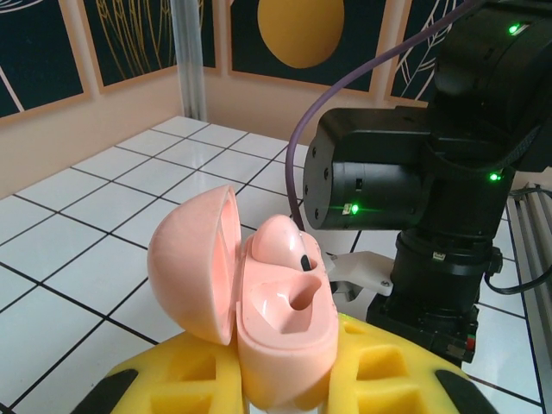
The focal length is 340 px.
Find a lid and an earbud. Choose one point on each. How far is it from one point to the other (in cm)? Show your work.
Lid: at (194, 249), depth: about 6.5 cm
Earbud: at (279, 245), depth: about 8.3 cm
Difference across the image: about 1.6 cm
Depth difference = 8.3 - 6.5 = 1.8 cm
Straight-line distance = sqrt(difference across the image^2 + depth difference^2) = sqrt(1.6^2 + 1.8^2) = 2.4 cm
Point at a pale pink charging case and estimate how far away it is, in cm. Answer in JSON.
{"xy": [210, 286], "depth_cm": 6.1}
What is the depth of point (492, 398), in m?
0.296
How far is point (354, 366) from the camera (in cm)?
6.5
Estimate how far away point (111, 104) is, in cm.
64.0
